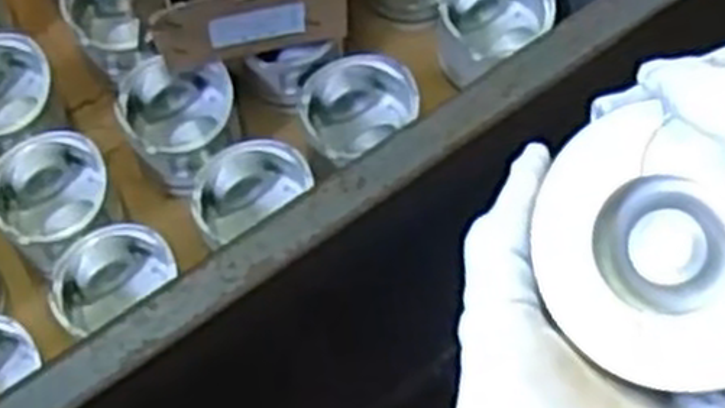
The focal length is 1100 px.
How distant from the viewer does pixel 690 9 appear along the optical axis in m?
0.635

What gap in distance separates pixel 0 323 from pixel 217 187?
7.39 inches

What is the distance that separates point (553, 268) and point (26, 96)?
627mm

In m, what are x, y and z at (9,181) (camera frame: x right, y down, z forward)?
(-0.276, -0.018, 0.851)

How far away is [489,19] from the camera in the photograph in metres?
0.937

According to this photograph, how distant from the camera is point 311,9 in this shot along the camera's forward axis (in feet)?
2.731

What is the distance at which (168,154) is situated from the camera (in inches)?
33.88

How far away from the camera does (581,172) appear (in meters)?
0.365

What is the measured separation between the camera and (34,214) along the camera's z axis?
0.869 m

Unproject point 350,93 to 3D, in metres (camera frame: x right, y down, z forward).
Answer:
(-0.010, -0.090, 0.892)

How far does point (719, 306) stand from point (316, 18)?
0.542 metres

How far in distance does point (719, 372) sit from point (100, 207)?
1.935 ft

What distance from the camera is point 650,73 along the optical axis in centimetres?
35.2

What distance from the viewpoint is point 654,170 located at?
35.9 cm

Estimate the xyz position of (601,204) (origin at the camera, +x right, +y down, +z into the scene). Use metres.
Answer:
(0.078, 0.000, 0.364)

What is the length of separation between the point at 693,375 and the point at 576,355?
0.036m

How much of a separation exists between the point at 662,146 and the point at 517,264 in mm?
60

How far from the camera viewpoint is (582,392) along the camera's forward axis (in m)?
0.338
